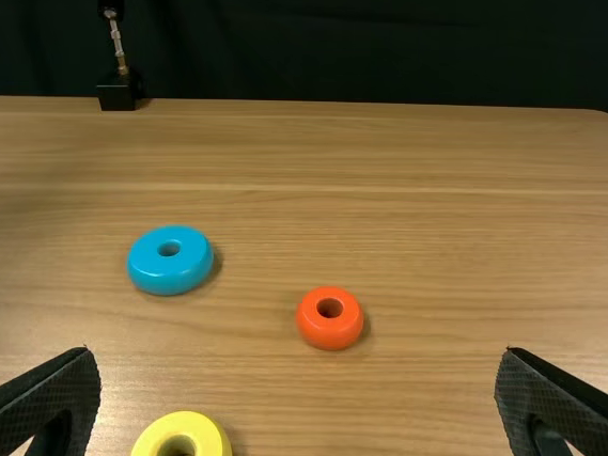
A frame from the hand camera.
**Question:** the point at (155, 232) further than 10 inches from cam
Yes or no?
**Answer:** yes

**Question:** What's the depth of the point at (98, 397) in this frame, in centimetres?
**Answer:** 9.7 centimetres

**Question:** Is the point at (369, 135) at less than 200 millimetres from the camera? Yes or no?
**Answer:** no

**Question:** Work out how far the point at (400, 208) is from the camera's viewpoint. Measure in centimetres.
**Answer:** 39.5 centimetres

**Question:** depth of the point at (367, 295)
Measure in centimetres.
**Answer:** 30.6 centimetres

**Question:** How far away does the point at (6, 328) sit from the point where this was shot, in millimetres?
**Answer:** 270 millimetres

